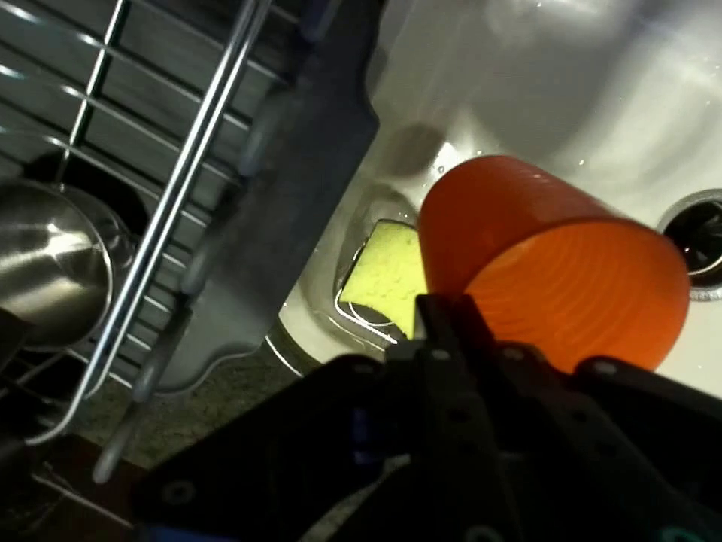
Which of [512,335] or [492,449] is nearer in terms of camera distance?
[492,449]

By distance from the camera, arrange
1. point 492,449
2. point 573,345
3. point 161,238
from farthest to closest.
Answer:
point 161,238 > point 573,345 > point 492,449

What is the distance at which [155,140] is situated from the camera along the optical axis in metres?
0.319

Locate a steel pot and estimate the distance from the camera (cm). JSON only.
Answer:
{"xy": [33, 263], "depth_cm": 28.5}

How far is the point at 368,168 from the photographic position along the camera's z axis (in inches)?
21.77

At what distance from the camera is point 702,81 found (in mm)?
512

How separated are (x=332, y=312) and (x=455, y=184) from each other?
0.850 feet

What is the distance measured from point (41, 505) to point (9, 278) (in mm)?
178

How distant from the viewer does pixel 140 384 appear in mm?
248

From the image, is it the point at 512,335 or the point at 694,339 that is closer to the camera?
the point at 512,335

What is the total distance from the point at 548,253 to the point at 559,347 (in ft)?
0.114

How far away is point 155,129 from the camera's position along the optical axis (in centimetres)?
31.7

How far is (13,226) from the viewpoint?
28.1 centimetres

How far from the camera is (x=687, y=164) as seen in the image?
1.758 ft

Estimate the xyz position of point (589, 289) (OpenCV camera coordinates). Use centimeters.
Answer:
(7.9, 0.6, 19.5)

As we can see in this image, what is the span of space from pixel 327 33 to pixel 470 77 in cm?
26.1

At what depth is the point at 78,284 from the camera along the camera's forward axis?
0.954 ft

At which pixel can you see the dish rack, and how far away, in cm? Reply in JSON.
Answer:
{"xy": [180, 173], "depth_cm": 23.8}

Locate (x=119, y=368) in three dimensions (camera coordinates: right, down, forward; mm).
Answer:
(-164, 66, 368)
